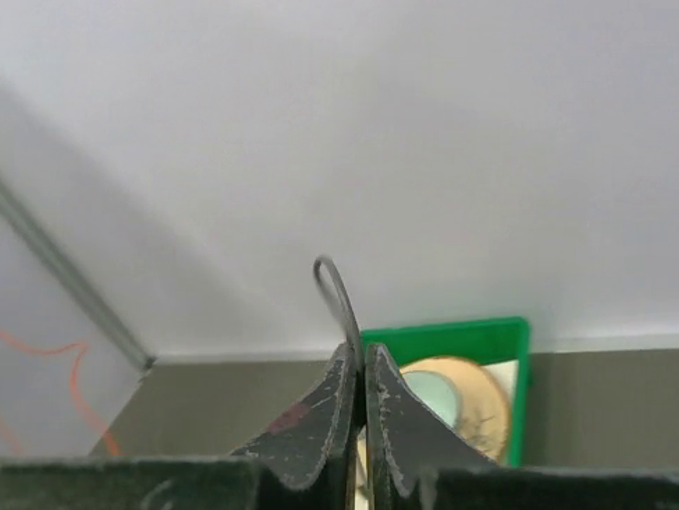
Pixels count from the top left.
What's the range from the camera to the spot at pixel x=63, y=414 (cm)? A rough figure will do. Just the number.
93

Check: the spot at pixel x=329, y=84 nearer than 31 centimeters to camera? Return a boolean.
false

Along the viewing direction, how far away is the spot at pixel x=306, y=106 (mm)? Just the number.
620

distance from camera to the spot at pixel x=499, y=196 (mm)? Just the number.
600

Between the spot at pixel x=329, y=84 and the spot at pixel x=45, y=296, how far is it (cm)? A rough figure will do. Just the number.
63

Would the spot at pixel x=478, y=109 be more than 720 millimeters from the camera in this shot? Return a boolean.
false

